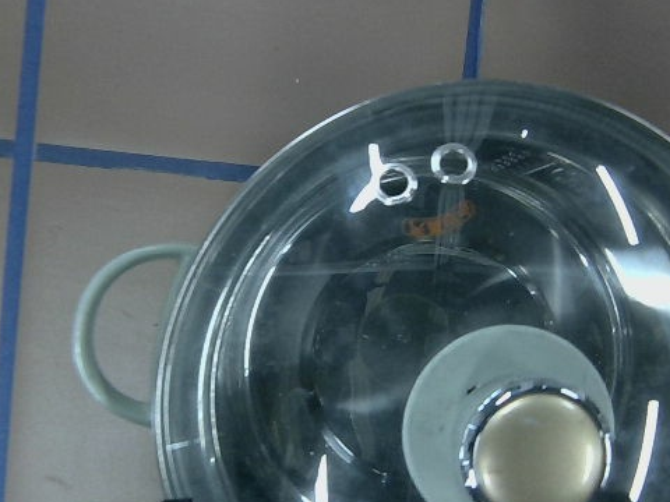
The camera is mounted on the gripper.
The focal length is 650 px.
| camera range to the surface at x=318, y=113 | 0.37 metres |
| camera-to-surface at x=38, y=165 distance | 0.36 metres |
| the surface at x=533, y=399 or the surface at x=14, y=359 farther away | The surface at x=14, y=359 |
| distance from camera to the surface at x=260, y=16 | 0.36 metres |
| the surface at x=59, y=406 distance from lens | 0.36 metres |
| the surface at x=36, y=207 depth (from camera) | 0.36 metres |
| Euclidean distance the surface at x=59, y=406 to the surface at x=533, y=399 | 0.28 metres |
